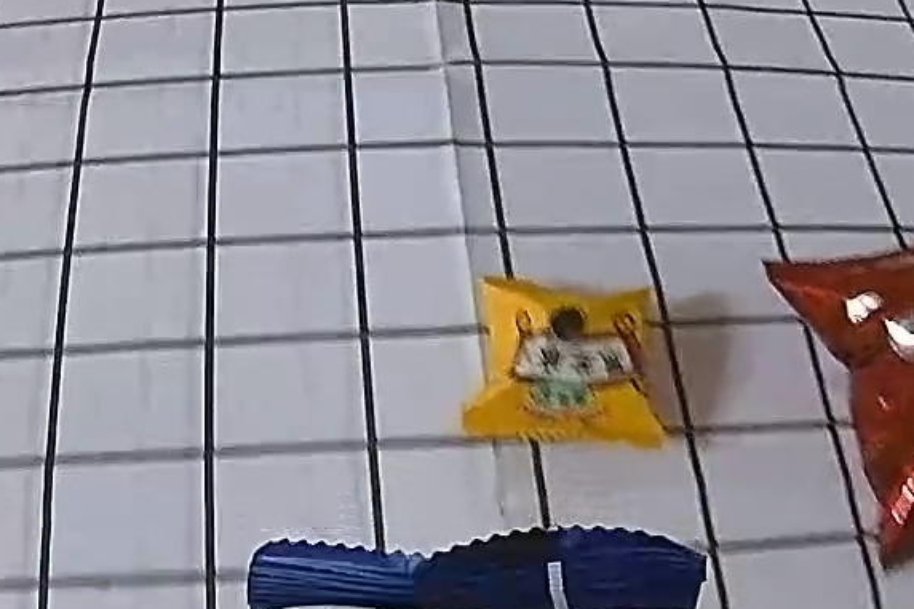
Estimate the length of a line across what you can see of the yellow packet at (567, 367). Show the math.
Physical span ≈ 4.3 cm
Opposite edges: (562, 441), (574, 291)
Span in pixels = sqrt((574 - 562)^2 + (441 - 291)^2) = 150 px
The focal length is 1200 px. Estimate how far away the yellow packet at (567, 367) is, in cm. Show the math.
Depth = focal length * physical span / span in pixels = 1200 * 4.3 / 150 = 34.4 cm
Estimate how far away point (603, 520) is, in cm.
34.0
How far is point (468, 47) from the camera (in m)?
0.424
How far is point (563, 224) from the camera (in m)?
0.389
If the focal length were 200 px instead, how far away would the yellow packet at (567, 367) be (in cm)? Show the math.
Depth = focal length * physical span / span in pixels = 200 * 4.3 / 150 = 5.7 cm
